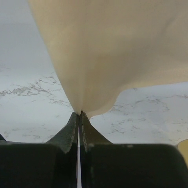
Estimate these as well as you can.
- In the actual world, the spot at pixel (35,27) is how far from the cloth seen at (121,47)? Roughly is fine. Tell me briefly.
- roughly 8 centimeters
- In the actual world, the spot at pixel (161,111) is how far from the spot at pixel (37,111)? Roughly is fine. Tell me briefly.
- roughly 19 centimeters
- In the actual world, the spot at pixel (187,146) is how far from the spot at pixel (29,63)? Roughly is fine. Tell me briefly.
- roughly 31 centimeters
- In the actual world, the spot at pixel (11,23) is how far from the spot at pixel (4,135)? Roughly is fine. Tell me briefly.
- roughly 27 centimeters
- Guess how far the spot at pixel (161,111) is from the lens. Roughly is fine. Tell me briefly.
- Approximately 23 centimeters.
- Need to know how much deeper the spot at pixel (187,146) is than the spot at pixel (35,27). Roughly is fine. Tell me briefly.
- Around 17 centimeters, I think.
